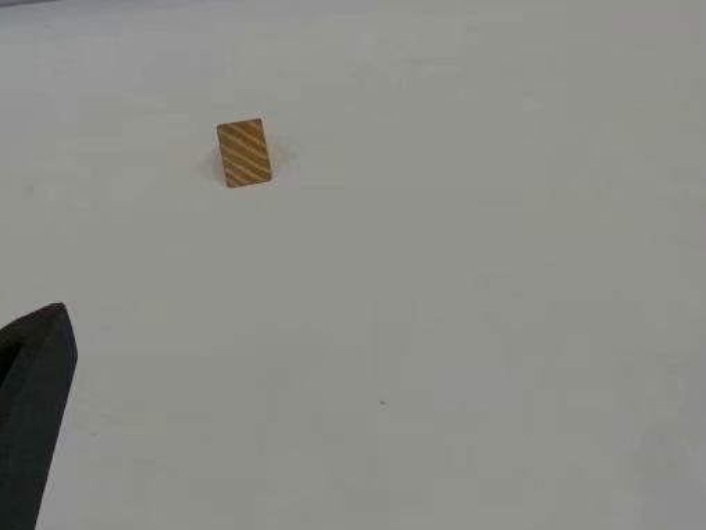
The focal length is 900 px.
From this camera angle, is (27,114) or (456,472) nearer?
(456,472)

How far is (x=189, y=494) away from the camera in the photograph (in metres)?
0.340

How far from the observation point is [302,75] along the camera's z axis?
22.83 inches

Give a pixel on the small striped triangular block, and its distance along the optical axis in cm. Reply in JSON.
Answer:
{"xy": [243, 150], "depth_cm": 49.3}

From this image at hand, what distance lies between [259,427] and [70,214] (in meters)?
0.192

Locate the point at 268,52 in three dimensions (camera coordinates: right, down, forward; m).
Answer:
(-0.055, -0.137, 0.606)

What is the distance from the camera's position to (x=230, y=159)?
49.3 centimetres

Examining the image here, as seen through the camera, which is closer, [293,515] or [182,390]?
[293,515]

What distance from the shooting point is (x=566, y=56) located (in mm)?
571

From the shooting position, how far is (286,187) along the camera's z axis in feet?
1.604

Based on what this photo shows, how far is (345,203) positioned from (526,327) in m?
0.127

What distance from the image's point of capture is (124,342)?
0.407 m

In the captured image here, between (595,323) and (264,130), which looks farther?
(264,130)

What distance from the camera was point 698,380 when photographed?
0.363 metres

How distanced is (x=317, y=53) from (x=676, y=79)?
22.2 centimetres

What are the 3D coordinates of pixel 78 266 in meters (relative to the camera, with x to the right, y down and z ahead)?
(-0.138, 0.001, 0.453)

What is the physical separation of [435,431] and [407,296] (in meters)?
0.080

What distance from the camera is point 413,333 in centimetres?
39.7
